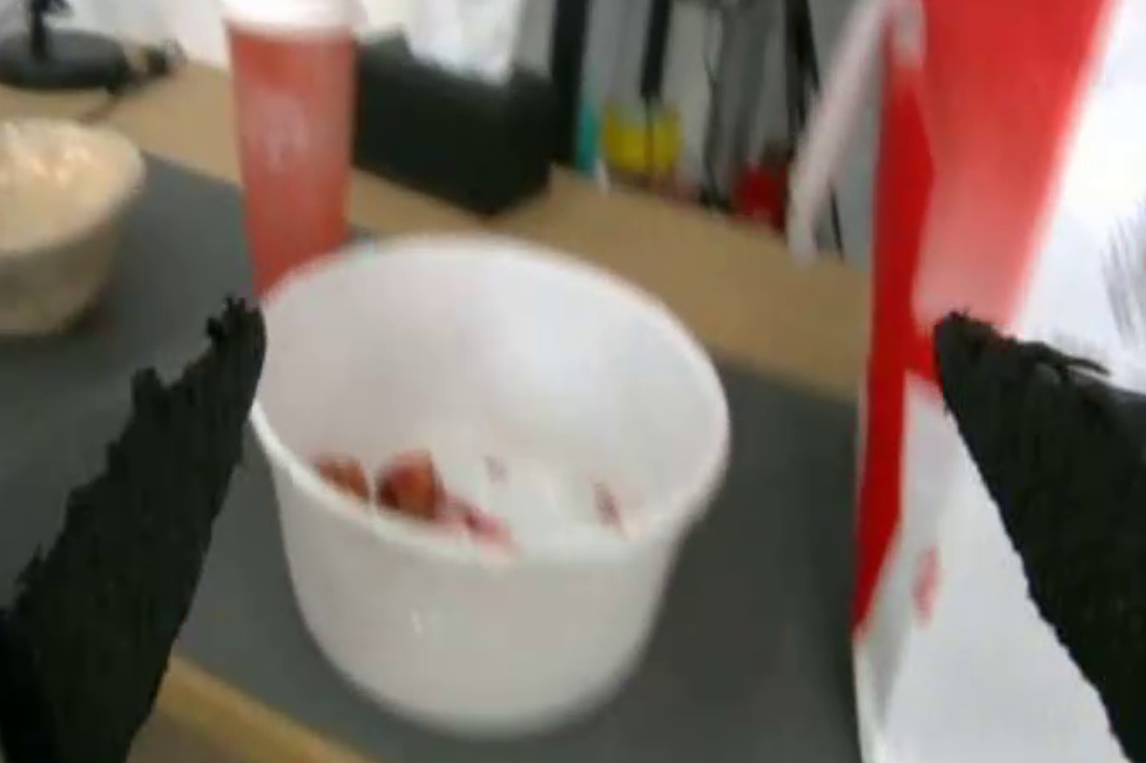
> Estimate the white bowl near 403,344's real width, not how big it looks in the image.
0.177 meters
> Estimate, in the real 3D scene, the distance from the takeout bag near 1114,166 to the red drink cup near 292,19.
0.407 meters
> How far away from the viewer does the red drink cup sit?
0.477 meters
> Which is closest to the camera between the white bowl near 403,344 and the takeout bag near 1114,166?
the takeout bag
